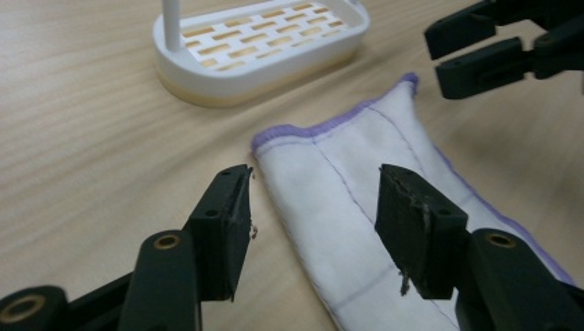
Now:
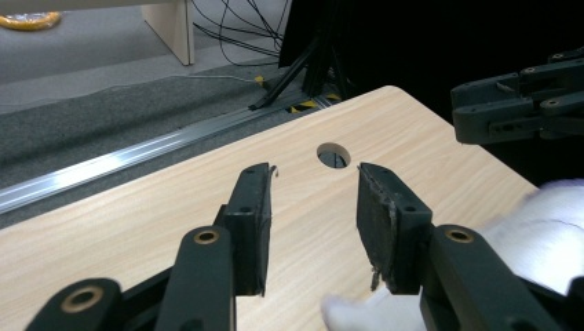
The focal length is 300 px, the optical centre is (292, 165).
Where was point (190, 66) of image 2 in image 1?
out of view
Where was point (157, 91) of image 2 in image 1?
out of view
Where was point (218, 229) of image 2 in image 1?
on the gripper
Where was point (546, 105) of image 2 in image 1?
moved
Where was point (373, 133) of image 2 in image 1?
out of view
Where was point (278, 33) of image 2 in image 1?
out of view
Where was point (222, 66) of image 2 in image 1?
out of view
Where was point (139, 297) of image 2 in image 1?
on the gripper
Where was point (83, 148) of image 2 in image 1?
out of view
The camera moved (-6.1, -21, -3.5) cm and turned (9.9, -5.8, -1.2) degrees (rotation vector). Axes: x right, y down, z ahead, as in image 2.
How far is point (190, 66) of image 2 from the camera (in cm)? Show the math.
Match in image 1: out of view, so can't triangulate
Depth ~ 153.3 cm
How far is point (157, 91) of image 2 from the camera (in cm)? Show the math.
Match in image 1: out of view, so can't triangulate
Depth ~ 135.8 cm
